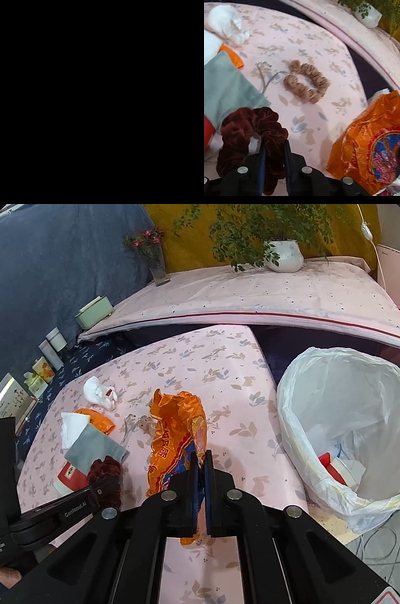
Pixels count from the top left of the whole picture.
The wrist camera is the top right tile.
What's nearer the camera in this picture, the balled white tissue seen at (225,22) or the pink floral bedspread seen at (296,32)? The balled white tissue.
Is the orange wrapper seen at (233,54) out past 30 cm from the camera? No.
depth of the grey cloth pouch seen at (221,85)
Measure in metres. Approximately 0.125 m.
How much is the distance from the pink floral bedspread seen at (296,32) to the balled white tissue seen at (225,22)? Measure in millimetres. Approximately 172 mm.
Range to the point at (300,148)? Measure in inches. Approximately 6.4 in.
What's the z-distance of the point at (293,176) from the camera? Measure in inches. Approximately 2.8 in.
